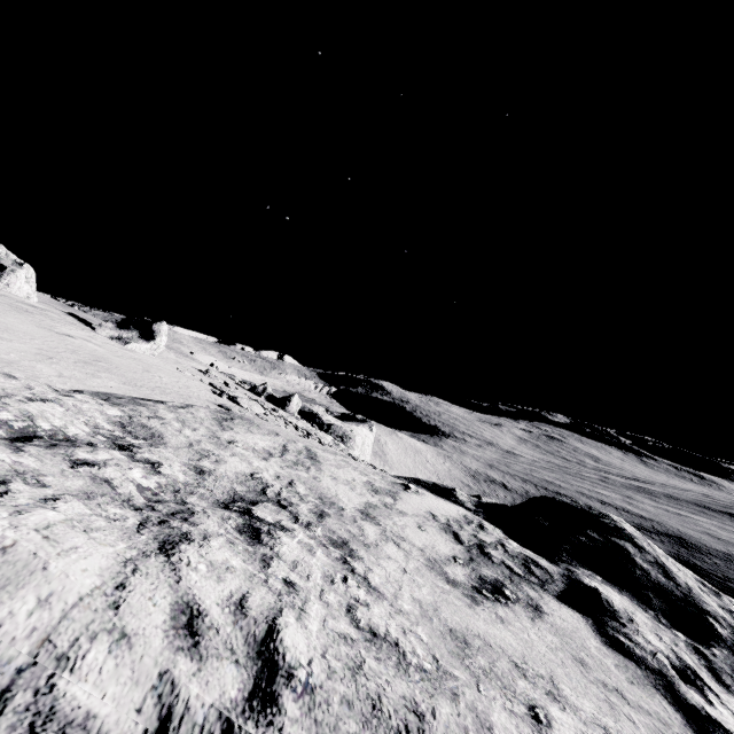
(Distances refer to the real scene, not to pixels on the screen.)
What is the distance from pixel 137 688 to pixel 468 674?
3783 millimetres

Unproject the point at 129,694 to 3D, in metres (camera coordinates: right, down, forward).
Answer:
(-1.74, 2.39, 2.68)

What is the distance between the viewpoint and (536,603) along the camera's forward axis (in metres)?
7.39

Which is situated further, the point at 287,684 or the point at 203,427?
the point at 203,427

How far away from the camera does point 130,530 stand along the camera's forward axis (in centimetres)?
393

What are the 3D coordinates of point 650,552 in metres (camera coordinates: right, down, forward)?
(8.47, 5.52, 10.95)

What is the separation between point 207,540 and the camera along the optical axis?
14.0 feet

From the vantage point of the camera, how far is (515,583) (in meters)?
7.87

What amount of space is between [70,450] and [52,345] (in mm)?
10056

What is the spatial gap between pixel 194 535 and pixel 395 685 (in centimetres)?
274

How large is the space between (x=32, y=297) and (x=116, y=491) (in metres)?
21.7

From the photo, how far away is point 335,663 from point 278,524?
2.56 m

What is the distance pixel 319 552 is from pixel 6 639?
3.79 m

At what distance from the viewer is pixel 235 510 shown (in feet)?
19.7

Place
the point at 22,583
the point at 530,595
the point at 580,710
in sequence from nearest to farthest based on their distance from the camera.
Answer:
the point at 22,583 < the point at 580,710 < the point at 530,595

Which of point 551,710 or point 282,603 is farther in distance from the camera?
point 551,710

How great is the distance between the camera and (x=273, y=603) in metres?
3.98

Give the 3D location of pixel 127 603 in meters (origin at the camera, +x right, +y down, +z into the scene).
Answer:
(-2.00, 1.99, 3.08)

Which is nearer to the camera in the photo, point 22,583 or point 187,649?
point 22,583

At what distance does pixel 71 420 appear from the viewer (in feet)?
20.4

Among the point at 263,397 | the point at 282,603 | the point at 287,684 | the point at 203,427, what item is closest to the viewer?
the point at 287,684

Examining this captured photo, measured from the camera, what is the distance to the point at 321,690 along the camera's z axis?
3.42m

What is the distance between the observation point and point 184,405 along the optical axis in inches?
437
